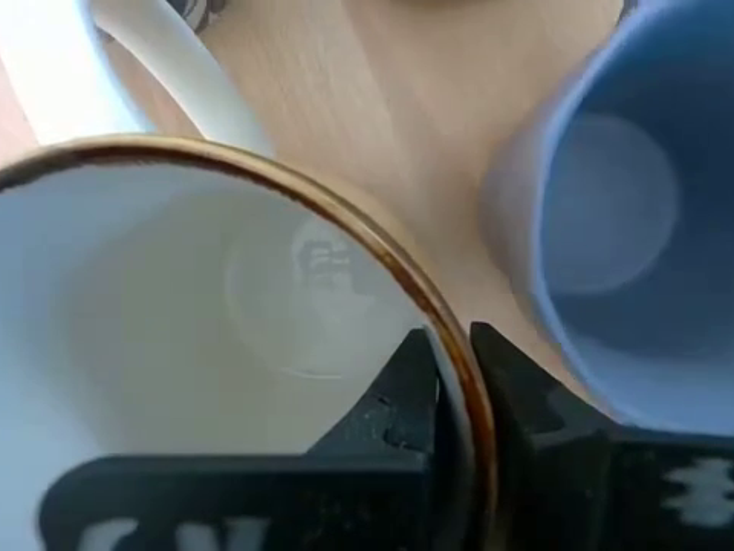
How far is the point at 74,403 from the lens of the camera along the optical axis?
4.78 inches

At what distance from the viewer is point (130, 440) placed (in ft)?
0.415

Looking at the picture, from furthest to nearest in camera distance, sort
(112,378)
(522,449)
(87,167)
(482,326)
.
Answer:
(112,378)
(482,326)
(87,167)
(522,449)

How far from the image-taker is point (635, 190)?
18.4cm

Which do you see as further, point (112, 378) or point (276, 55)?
point (276, 55)

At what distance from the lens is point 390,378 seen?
0.255ft

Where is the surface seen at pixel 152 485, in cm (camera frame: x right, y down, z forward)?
(-1.5, 1.5, 3.5)

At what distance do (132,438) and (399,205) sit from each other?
0.385ft

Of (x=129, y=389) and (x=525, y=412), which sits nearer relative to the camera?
(x=525, y=412)

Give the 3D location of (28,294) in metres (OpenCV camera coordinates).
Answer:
(-0.073, 0.004, 0.109)

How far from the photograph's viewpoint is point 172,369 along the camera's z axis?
0.138 metres

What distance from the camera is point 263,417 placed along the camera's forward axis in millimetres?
145

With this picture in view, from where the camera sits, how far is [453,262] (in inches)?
7.55

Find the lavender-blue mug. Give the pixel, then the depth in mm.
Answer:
(711, 201), 163 mm

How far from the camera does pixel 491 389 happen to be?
2.96 inches

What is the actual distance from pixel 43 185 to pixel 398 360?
0.068 m

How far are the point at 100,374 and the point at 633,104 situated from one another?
0.614ft

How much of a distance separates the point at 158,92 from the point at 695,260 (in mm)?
227
